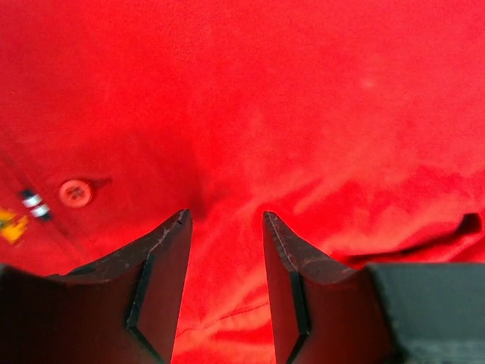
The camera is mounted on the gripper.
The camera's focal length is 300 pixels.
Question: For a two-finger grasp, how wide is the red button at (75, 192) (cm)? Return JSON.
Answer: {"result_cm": 1.6}

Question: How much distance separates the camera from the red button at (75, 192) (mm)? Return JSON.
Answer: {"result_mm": 148}

